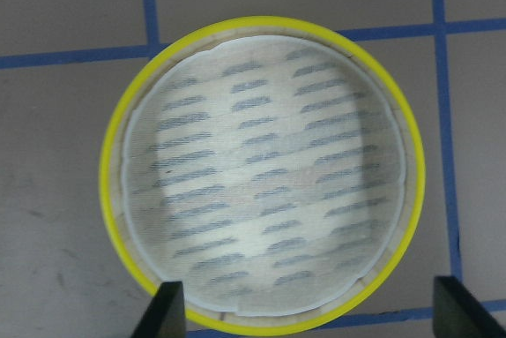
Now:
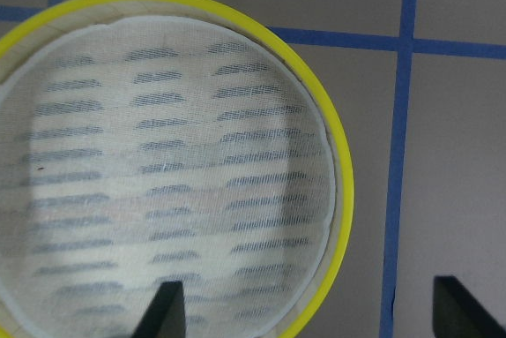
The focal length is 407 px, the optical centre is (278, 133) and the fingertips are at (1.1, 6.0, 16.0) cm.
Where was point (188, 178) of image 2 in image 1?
[284, 163]
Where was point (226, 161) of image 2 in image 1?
[312, 144]
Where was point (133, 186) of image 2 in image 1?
[242, 175]
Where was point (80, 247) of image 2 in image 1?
[207, 229]
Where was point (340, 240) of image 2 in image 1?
[418, 190]
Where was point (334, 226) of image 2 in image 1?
[408, 182]
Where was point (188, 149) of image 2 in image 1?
[281, 139]
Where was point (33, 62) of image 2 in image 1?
[155, 88]
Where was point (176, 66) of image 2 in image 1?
[262, 75]
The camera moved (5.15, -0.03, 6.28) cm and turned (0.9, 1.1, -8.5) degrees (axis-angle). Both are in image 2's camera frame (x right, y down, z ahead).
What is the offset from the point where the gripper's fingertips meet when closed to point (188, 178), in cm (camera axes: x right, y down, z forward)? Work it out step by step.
Match in image 1: (284, 163)
Lens distortion: small
Corrected for the turn = (284, 163) rotated by (-0.9, -1.1, 8.5) degrees = (271, 169)
Shift in x = 271 − 188 = 83 px
Pixels from centre = 271 − 278 = -7 px
Depth = (focal length × move right − pixels from centre × move ahead) ÷ shift = (407 × 5.15 − (-7) × 6.28) ÷ 83 = (2096.05 − (-43.96)) ÷ 83 = 2140.01 ÷ 83 = 25.8 cm
Right of the camera = (x − centre x) × depth ÷ focal length = (188 − 278) × 25.8 ÷ 407 = -5.7 cm
Down from the camera = (y − centre y) × depth ÷ focal length = (178 − 133) × 25.8 ÷ 407 = 2.9 cm
Offset = (right, down, depth) − fingertips = (-5.7, 2.9, 25.8) − (1.1, 6.0, 16.0) = (-6.8, -3.1, 9.8) cm
Would the fingertips close on that exact spot? no
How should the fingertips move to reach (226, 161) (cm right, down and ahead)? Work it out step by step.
Match in image 1: (312, 144)
Lens distortion: small
Corrected for the turn = (312, 144) rotated by (-0.9, -1.1, 8.5) degrees = (302, 155)
Shift in x = 302 − 226 = 76 px
Pixels from centre = 302 − 278 = 24 px
Depth = (focal length × move right − pixels from centre × move ahead) ÷ shift = (407 × 5.15 − 24 × 6.28) ÷ 76 = (2096.05 − 150.72) ÷ 76 = 1945.33 ÷ 76 = 25.6 cm
Right of the camera = (x − centre x) × depth ÷ focal length = (226 − 278) × 25.6 ÷ 407 = -3.3 cm
Down from the camera = (y − centre y) × depth ÷ focal length = (161 − 133) × 25.6 ÷ 407 = 1.8 cm
Offset = (right, down, depth) − fingertips = (-3.3, 1.8, 25.6) − (1.1, 6.0, 16.0) = (-4.4, -4.2, 9.6) cm
Would the fingertips close on that exact spot? no
